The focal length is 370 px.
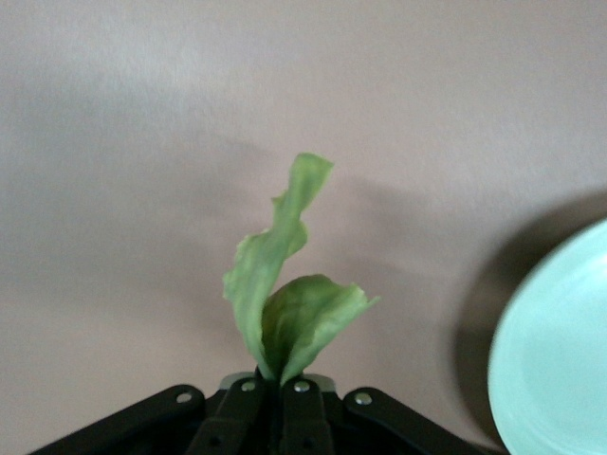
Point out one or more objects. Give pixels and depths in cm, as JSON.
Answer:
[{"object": "lettuce", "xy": [285, 294], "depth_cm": 13.5}]

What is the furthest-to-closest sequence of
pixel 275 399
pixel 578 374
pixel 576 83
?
1. pixel 578 374
2. pixel 576 83
3. pixel 275 399

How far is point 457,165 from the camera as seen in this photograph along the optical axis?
20.8 cm

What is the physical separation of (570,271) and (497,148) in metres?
0.081

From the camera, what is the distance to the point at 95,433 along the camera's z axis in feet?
0.314

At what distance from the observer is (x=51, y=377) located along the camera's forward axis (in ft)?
0.845

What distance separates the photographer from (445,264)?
0.221 m

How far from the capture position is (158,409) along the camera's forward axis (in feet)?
0.346

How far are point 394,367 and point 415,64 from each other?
18.3cm

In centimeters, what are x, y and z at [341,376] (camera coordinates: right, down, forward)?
(2.3, 9.6, 24.2)

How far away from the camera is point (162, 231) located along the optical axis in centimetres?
22.8

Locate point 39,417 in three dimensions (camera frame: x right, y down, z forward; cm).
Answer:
(-19.5, 13.6, 26.6)

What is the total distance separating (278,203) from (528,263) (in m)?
0.166

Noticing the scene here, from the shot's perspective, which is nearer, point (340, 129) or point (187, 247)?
point (340, 129)

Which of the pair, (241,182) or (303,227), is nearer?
(303,227)

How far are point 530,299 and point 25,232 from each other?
0.311 m

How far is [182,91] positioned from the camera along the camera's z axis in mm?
209

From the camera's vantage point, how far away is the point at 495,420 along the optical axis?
0.704 feet
